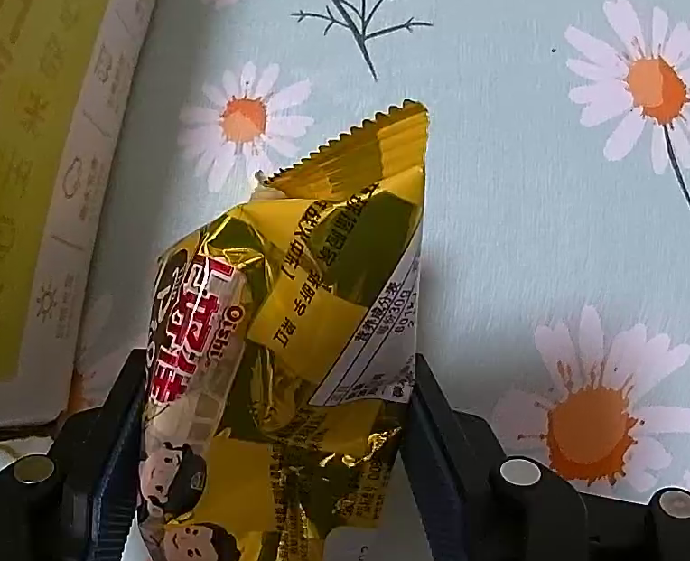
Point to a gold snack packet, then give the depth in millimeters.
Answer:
[292, 394], 92 millimeters

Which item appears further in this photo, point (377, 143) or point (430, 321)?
point (430, 321)

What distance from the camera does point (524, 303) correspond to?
0.138 m

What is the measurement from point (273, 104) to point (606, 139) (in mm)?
100

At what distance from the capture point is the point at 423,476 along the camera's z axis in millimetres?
94

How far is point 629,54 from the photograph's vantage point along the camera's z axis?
148 millimetres

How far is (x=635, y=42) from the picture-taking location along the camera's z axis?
0.149m

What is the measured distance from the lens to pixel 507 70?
0.150 m

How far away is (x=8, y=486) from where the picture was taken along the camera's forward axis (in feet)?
0.228

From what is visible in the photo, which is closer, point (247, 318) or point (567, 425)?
point (247, 318)

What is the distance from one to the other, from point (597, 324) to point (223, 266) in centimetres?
10.0

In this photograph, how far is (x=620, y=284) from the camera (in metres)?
0.136

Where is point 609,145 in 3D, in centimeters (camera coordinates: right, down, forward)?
(7.7, -3.7, 14.4)

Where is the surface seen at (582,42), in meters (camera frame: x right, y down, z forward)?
(0.076, -0.072, 0.151)

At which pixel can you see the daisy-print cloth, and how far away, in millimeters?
[508,32], 153 millimeters

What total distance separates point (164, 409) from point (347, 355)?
0.032 meters

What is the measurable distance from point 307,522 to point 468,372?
0.195ft

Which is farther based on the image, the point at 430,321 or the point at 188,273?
the point at 430,321

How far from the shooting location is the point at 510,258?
5.51 inches
